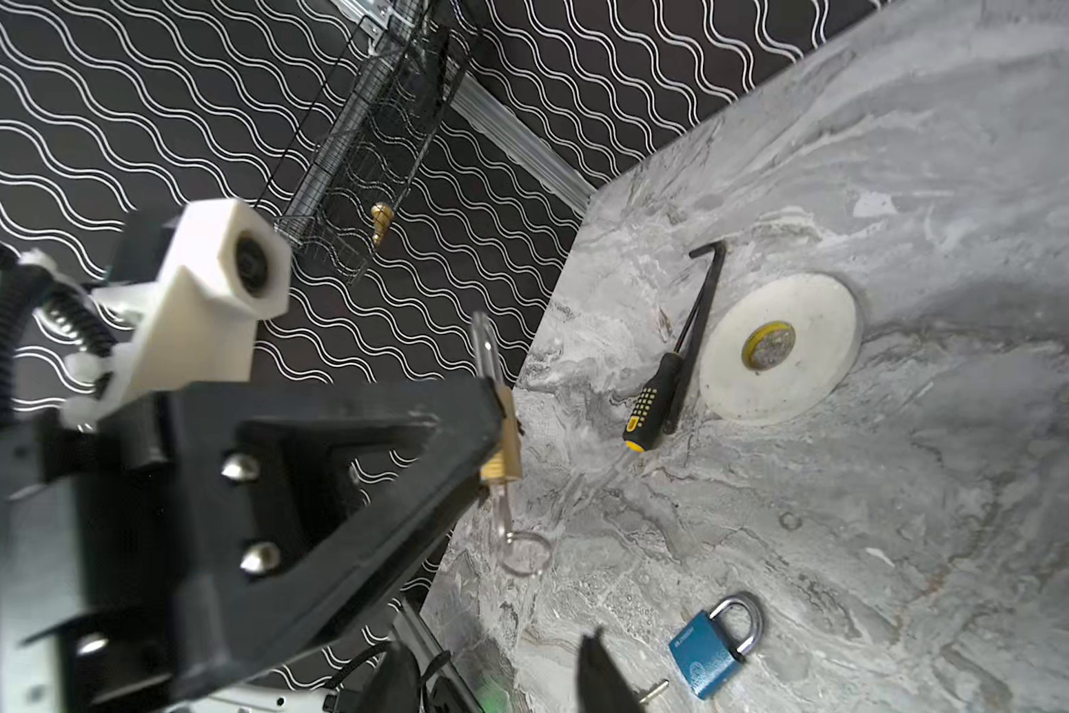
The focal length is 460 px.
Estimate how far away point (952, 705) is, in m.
0.206
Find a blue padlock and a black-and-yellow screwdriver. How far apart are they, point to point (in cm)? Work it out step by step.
Blue padlock: at (707, 656), depth: about 29.0 cm
Black-and-yellow screwdriver: at (657, 406), depth: about 41.7 cm
Gap across the image: about 14.7 cm
Depth gap = 41.7 - 29.0 = 12.7 cm
Distance = sqrt(gap across the image^2 + depth gap^2) = sqrt(14.7^2 + 12.7^2) = 19.4 cm
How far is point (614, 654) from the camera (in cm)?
36.5
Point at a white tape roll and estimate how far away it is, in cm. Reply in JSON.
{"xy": [748, 392], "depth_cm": 35.4}
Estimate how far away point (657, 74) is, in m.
0.621
